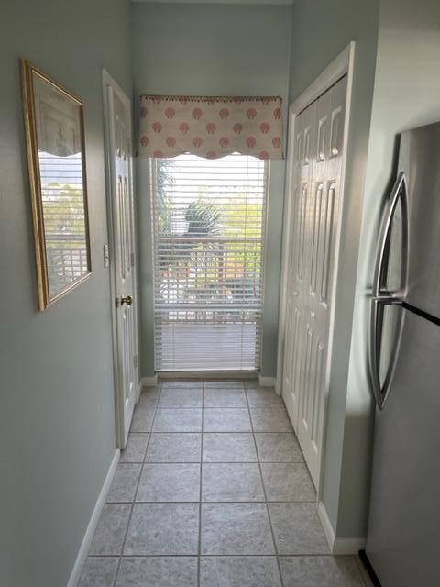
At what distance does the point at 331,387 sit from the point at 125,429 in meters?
1.32

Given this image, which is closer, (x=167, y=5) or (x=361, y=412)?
(x=361, y=412)

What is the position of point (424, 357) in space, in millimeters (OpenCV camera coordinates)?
(648, 201, 1339)

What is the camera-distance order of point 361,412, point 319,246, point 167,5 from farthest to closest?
point 167,5 → point 319,246 → point 361,412

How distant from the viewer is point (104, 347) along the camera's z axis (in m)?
2.17

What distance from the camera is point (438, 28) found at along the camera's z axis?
4.68 ft

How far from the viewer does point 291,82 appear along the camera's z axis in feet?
9.53

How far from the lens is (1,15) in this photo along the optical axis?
3.39 ft

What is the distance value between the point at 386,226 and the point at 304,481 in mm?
1543

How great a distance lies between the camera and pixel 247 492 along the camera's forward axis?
2246 millimetres

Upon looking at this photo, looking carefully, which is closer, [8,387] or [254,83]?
[8,387]

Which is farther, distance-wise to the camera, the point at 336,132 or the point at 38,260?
the point at 336,132

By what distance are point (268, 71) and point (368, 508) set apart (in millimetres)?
2732

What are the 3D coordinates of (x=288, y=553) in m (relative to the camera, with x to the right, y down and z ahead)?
(0.30, 1.15, 1.87)

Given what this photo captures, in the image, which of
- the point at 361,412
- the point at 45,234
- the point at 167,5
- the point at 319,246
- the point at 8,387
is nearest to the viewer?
the point at 8,387

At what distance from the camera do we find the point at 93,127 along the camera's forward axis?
6.29ft

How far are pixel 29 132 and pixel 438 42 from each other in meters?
1.36

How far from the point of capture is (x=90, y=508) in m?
1.92

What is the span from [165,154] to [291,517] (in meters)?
2.37

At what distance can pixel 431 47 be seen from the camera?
4.73ft

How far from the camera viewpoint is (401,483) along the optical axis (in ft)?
4.90

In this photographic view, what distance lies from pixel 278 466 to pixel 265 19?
2.90m

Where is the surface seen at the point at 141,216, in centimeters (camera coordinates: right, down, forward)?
(-58, -57, 315)
